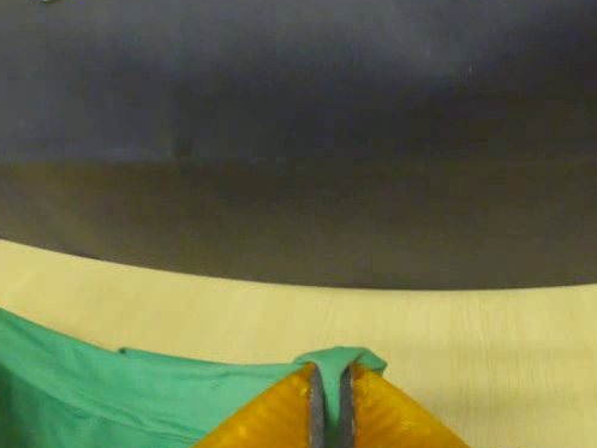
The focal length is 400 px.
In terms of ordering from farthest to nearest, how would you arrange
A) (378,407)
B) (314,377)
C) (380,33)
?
1. (380,33)
2. (314,377)
3. (378,407)

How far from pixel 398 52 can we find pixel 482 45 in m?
0.047

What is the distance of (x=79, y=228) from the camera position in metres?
0.405

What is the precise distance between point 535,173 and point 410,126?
3.71 inches

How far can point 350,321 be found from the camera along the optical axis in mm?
334

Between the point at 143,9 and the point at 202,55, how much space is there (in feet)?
0.212

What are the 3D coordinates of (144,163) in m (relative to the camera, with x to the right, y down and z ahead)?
(-0.126, -0.053, 0.291)

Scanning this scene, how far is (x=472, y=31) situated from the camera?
163 mm

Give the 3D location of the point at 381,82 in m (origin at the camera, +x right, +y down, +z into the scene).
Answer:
(0.046, -0.090, 0.199)

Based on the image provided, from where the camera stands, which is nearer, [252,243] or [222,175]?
[222,175]

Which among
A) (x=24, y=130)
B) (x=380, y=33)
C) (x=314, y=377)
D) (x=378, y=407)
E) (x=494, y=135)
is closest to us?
(x=378, y=407)

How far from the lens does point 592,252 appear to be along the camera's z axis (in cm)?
26.0

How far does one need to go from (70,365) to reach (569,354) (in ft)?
1.334

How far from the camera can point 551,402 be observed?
216 mm

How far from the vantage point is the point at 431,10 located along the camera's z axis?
16.2 centimetres

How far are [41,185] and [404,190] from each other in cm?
38.1

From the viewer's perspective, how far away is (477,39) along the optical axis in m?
0.165

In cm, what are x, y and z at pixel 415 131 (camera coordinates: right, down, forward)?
(7.0, -6.3, 21.7)

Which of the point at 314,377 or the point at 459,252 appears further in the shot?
the point at 459,252

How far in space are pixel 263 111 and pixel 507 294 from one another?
11.22 inches

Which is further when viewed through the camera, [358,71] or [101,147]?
[101,147]

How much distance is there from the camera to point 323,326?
0.334 metres

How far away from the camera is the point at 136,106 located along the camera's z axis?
0.257 meters
